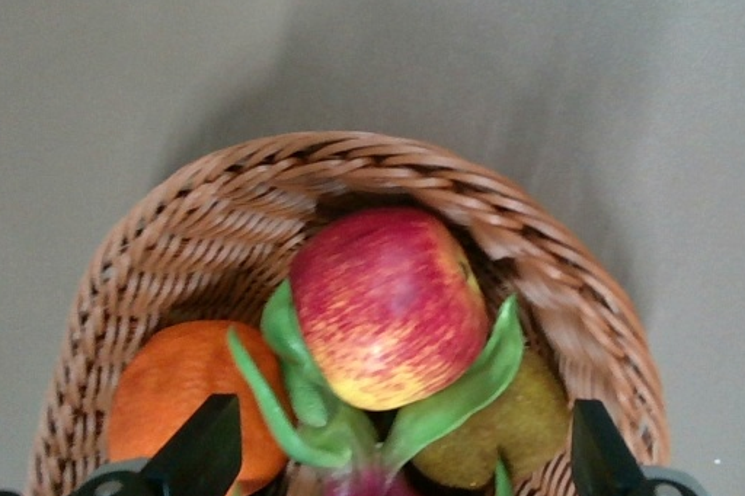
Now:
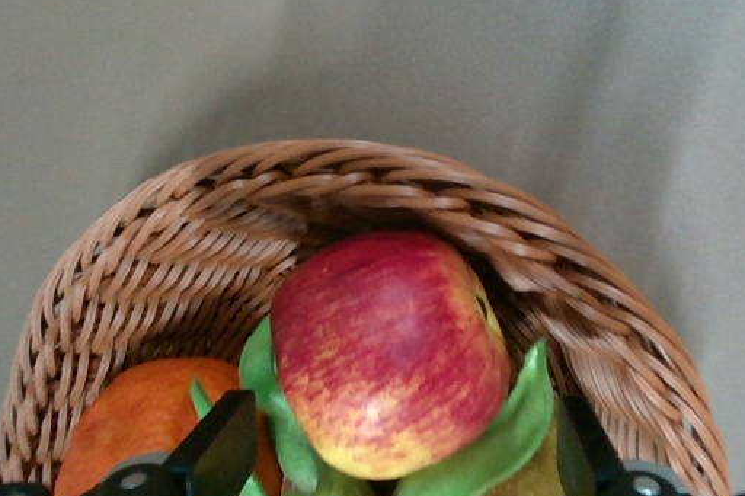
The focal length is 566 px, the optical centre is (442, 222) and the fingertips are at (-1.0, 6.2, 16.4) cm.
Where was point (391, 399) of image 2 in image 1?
[391, 338]
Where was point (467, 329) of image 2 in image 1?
[452, 285]
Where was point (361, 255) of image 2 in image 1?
[365, 225]
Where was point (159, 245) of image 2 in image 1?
[192, 221]
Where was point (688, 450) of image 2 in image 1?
[632, 383]
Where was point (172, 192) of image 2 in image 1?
[206, 176]
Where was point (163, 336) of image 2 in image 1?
[189, 303]
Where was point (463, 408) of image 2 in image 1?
[449, 347]
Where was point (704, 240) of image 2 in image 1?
[653, 216]
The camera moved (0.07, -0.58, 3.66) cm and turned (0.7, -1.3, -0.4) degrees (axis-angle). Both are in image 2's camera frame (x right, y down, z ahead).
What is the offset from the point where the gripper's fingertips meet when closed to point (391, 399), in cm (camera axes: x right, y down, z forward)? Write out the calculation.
In image 1: (391, 338)
Lens distortion: small
Without the rotation = (391, 338) rotated by (-0.7, 1.3, 0.4) degrees = (403, 345)
Shift in y = 345 − 399 = -54 px
Pixels from centre = 345 − 222 = 123 px
Depth = (focal length × move down − pixels from centre × move ahead) ÷ shift = (566 × (-0.58) − 123 × 3.66) ÷ (-54) = (-328.28 − 450.18) ÷ (-54) = -778.46 ÷ (-54) = 14.4 cm
Right of the camera = (x − centre x) × depth ÷ focal length = (391 − 442) × 14.4 ÷ 566 = -1.3 cm
Down from the camera = (y − centre y) × depth ÷ focal length = (399 − 222) × 14.4 ÷ 566 = 4.5 cm
From the fingertips = (right, down, depth) − fingertips = (-1.3, 4.5, 14.4) − (-1.0, 6.2, 16.4) = (-0.3, -1.7, -2.0) cm
Between the fingers? no
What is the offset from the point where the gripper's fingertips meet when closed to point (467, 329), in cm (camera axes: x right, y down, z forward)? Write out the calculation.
In image 1: (452, 285)
Lens distortion: small
Without the rotation = (452, 285) rotated by (-0.7, 1.3, 0.4) degrees = (464, 292)
Shift in y = 292 − 329 = -37 px
Pixels from centre = 292 − 222 = 70 px
Depth = (focal length × move down − pixels from centre × move ahead) ÷ shift = (566 × (-0.58) − 70 × 3.66) ÷ (-37) = (-328.28 − 256.2) ÷ (-37) = -584.48 ÷ (-37) = 15.8 cm
Right of the camera = (x − centre x) × depth ÷ focal length = (467 − 442) × 15.8 ÷ 566 = 0.7 cm
Down from the camera = (y − centre y) × depth ÷ focal length = (329 − 222) × 15.8 ÷ 566 = 3.0 cm
From the fingertips = (right, down, depth) − fingertips = (0.7, 3.0, 15.8) − (-1.0, 6.2, 16.4) = (1.7, -3.2, -0.6) cm
Between the fingers? no
